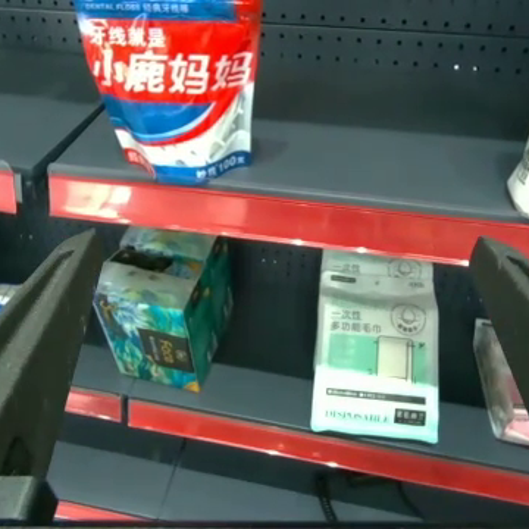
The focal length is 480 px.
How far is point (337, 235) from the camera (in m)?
0.404
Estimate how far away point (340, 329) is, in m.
0.666
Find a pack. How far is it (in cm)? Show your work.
Position in the image: (171, 50)
Opposite edges: (100, 91), (253, 91)
Size in the image = 253 - 100 = 153 px
True size ≈ 12.3 cm
Depth = focal length × true size / size in the image = 480 × 12.3 / 153 = 38.6 cm
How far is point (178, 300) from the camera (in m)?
0.580
